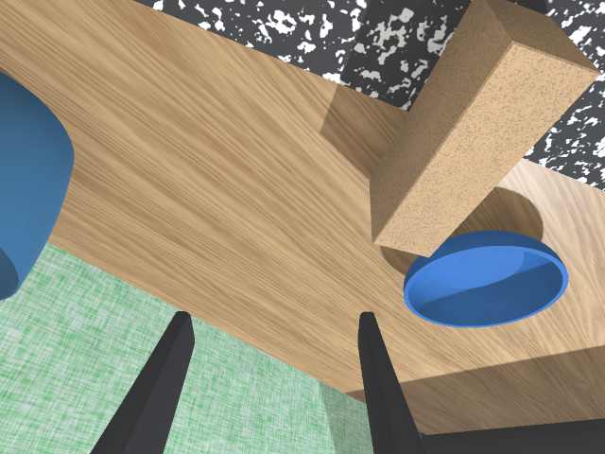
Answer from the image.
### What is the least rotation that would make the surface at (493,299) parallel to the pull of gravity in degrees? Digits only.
45

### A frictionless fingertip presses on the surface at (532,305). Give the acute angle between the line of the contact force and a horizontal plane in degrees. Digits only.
7

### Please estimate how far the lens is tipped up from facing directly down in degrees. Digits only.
49

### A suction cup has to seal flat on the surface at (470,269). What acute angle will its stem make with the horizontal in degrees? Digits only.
90

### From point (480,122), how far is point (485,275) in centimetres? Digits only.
22

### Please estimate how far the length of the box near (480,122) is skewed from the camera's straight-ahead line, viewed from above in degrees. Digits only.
11

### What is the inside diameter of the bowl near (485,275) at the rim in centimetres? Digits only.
12

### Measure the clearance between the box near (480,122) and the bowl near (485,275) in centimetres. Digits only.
4

